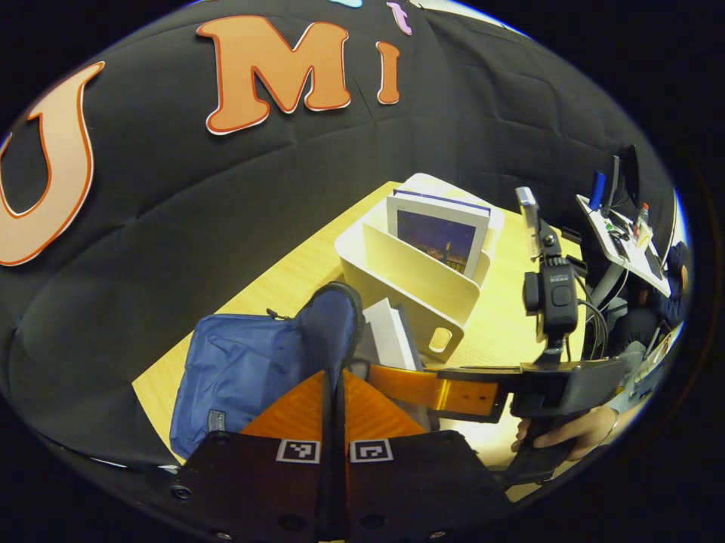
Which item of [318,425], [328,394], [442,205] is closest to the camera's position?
[318,425]

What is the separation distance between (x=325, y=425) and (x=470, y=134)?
1135 mm

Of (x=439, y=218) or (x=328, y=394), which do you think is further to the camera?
(x=439, y=218)

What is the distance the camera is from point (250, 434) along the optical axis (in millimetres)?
64

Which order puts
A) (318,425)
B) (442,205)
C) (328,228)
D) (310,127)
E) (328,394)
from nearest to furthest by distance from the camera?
1. (318,425)
2. (328,394)
3. (442,205)
4. (310,127)
5. (328,228)

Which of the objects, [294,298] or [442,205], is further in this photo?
[294,298]

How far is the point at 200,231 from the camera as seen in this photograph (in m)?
0.33

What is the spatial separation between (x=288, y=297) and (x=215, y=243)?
0.21 meters

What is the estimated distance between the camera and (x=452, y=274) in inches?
12.84

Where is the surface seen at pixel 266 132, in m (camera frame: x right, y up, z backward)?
(-0.158, 0.284, -0.337)

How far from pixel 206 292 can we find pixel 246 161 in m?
0.30

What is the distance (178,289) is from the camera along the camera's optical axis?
347 mm

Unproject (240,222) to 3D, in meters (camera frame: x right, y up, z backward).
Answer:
(-0.224, 0.105, -0.400)

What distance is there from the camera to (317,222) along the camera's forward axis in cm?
59.2

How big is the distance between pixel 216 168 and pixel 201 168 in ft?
0.09

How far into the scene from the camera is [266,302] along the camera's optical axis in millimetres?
497

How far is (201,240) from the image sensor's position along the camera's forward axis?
34.2cm

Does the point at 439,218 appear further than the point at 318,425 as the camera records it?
Yes

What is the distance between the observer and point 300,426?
0.248ft

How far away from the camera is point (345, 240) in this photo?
0.37 meters

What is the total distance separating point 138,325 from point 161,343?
87 mm

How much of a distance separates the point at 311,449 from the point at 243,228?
444 millimetres

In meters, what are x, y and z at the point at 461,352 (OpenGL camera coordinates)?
(0.185, -0.163, -0.390)
